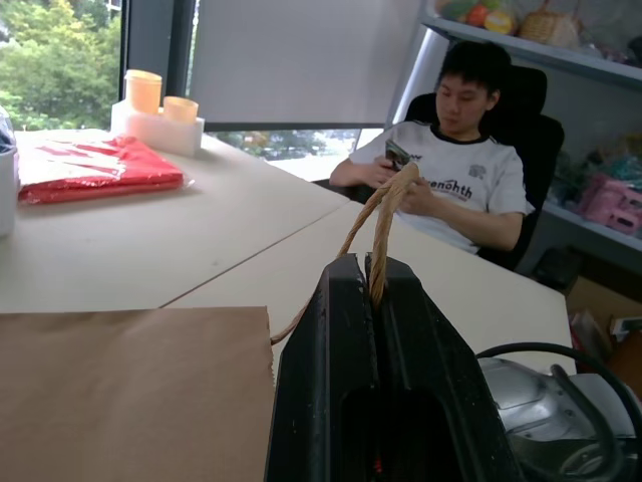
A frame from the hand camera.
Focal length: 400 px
The segment joining the spot at pixel (x=569, y=39) and the person located at (x=455, y=172) has a length of 20.5 inches.
The spot at pixel (x=562, y=402) and the spot at pixel (x=351, y=349) sit about 9.1 inches from each other.
Between the person located at (x=455, y=172) and the spot at pixel (x=562, y=402), the lens is nearest to the spot at pixel (x=562, y=402).
Of the spot at pixel (x=569, y=39) and the spot at pixel (x=351, y=349), the one farther from the camera is the spot at pixel (x=569, y=39).
Looking through the camera, the spot at pixel (x=31, y=234) is about 15.7 inches away.
Between the spot at pixel (x=288, y=355) and the spot at pixel (x=512, y=234), the one that comes first in depth is the spot at pixel (x=288, y=355).
